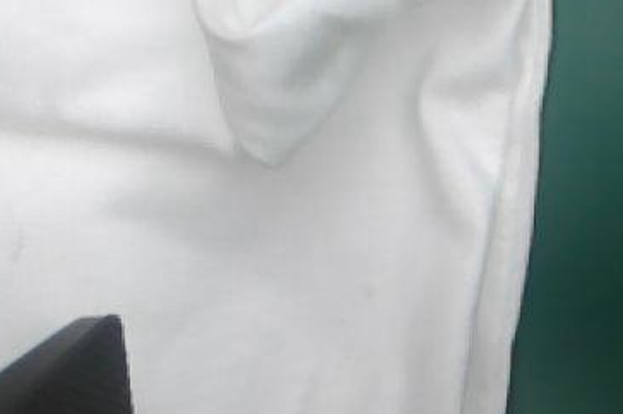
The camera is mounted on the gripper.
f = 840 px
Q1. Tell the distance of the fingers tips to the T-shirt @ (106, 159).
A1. About 11.6cm.

